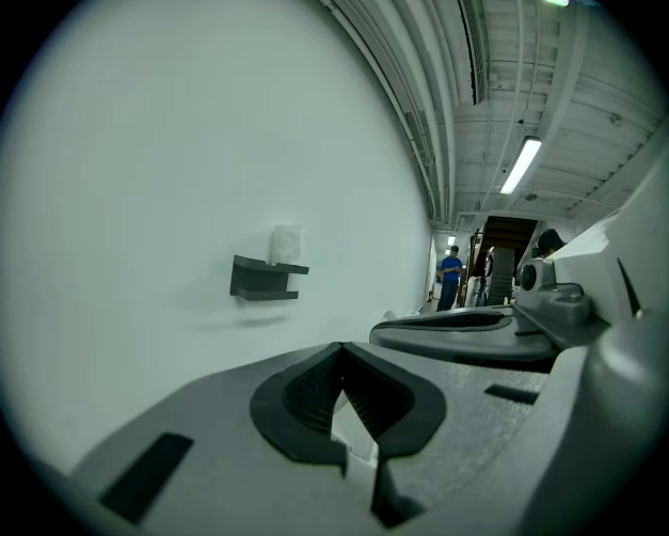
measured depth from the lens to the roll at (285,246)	0.384 m
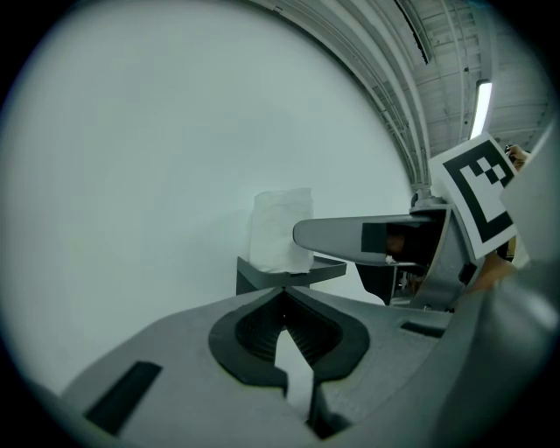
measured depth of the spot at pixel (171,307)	0.146 m
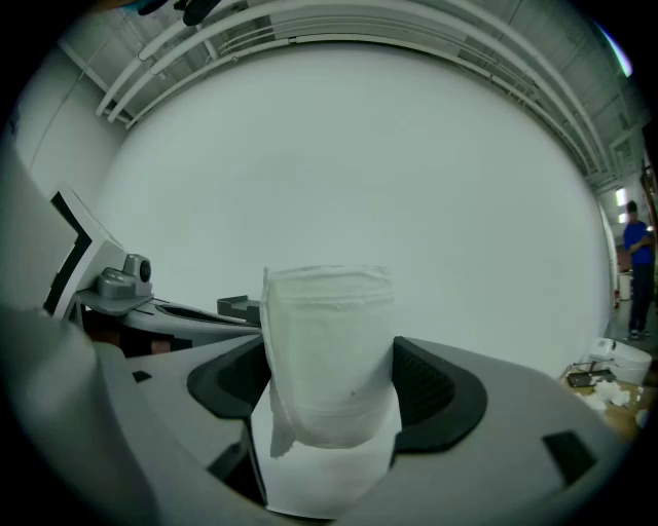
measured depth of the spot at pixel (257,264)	0.296 m
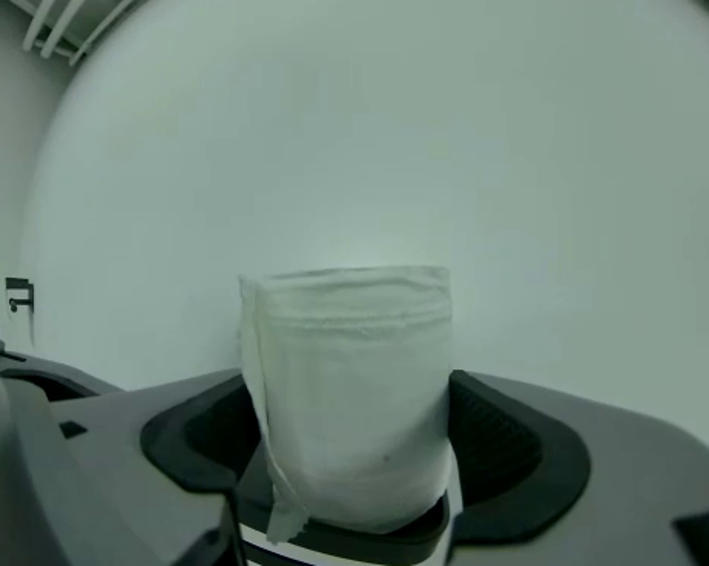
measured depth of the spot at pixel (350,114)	0.161 m
